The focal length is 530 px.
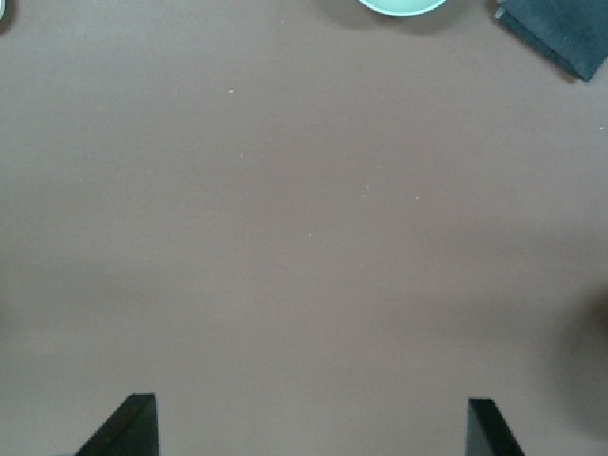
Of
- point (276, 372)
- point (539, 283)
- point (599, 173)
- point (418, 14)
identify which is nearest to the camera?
point (418, 14)

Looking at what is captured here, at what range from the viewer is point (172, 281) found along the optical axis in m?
0.57

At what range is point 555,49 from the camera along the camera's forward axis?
0.46 meters

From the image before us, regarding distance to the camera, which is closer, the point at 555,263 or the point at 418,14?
the point at 418,14

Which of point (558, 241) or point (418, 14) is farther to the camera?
point (558, 241)

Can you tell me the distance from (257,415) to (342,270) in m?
0.20

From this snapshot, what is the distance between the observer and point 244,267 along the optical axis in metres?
0.56

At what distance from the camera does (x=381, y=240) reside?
0.54m

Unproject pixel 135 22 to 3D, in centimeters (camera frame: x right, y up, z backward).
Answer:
(-16.0, 19.7, -51.4)

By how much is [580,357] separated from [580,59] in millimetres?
316

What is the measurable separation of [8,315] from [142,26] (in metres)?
0.34

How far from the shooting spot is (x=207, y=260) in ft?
1.85

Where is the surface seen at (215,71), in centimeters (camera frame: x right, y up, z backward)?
(-8.5, 15.2, -51.7)

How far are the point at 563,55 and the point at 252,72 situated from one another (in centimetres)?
29.5

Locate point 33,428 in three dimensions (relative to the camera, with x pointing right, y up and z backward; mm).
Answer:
(-308, -229, -632)

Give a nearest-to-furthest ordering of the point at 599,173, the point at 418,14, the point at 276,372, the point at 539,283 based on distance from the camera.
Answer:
the point at 418,14 → the point at 599,173 → the point at 539,283 → the point at 276,372

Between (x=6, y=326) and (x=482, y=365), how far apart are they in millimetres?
523

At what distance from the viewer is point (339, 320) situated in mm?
569

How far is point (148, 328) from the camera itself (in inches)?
23.22

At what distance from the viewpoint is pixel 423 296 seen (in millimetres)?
553

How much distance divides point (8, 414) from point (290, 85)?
49.0 cm

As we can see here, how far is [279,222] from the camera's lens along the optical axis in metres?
0.55

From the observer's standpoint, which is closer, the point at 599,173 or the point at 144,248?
the point at 599,173
